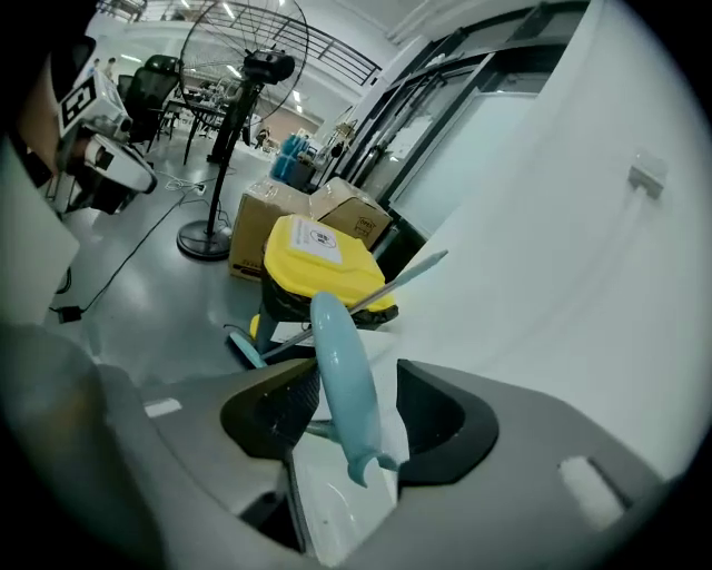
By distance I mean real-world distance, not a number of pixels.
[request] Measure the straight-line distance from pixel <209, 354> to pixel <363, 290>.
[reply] 696mm
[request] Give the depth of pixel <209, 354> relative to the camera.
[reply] 546mm
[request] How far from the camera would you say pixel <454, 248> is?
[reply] 408mm
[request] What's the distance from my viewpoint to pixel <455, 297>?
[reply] 385mm
